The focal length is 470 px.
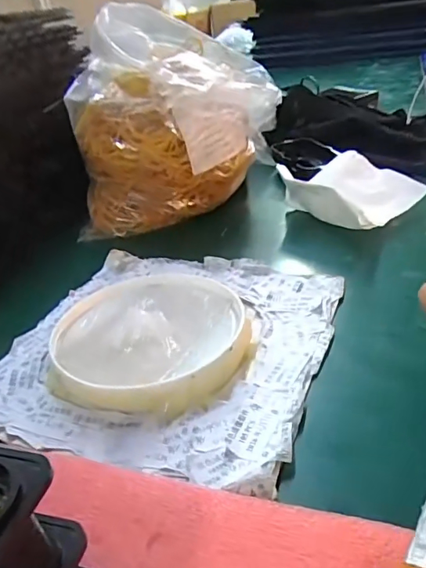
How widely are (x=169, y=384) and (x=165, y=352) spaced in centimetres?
3.4

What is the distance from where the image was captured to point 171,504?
0.190 meters

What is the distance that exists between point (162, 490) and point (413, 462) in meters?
0.114

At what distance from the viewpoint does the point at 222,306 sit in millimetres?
309

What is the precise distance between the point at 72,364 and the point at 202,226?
0.229 meters

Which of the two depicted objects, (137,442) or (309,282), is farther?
(309,282)

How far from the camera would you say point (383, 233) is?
38.9 centimetres

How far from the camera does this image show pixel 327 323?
0.296 m

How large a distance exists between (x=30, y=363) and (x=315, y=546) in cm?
21.0

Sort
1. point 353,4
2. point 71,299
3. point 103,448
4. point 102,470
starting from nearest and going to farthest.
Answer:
point 102,470
point 103,448
point 71,299
point 353,4

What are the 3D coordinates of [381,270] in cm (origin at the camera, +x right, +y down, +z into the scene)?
(12.6, -0.9, 34.8)

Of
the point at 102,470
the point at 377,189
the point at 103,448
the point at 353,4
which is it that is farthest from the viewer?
the point at 353,4

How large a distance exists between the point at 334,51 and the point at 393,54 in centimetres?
13.4

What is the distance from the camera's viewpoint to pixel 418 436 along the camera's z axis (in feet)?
0.701

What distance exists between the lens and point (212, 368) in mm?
250

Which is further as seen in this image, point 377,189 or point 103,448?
point 377,189

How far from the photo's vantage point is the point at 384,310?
1.006ft

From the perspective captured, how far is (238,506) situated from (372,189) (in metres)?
0.339

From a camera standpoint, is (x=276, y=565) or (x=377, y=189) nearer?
(x=276, y=565)

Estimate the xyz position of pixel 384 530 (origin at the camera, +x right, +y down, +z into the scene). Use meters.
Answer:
(0.065, 0.094, 0.166)

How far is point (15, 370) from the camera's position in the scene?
293mm

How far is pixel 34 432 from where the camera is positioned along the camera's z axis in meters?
0.244

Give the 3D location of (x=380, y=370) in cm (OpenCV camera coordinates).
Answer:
(9.5, 4.9, 25.9)
